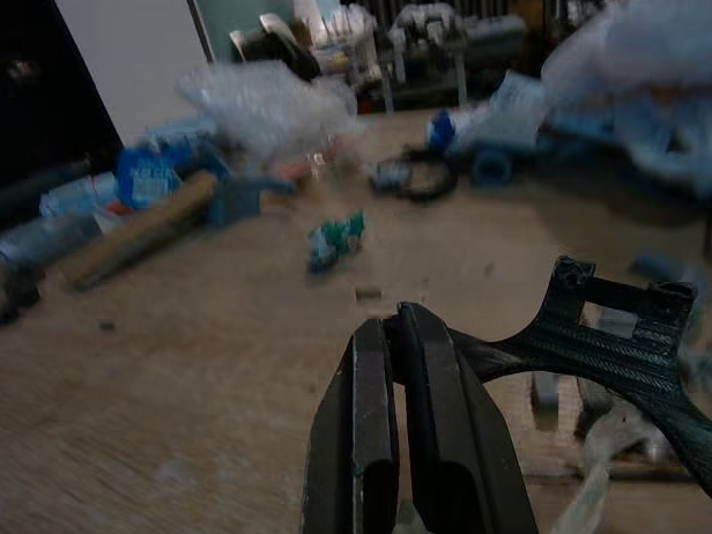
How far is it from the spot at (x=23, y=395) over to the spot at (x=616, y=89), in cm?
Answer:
43.3
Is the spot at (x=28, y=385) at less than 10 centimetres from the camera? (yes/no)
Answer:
No.
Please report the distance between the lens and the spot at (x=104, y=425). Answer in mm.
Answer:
244
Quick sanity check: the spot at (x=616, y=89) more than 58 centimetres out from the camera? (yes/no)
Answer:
No.
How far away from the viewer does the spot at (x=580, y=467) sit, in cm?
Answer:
17.4
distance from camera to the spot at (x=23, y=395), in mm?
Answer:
280
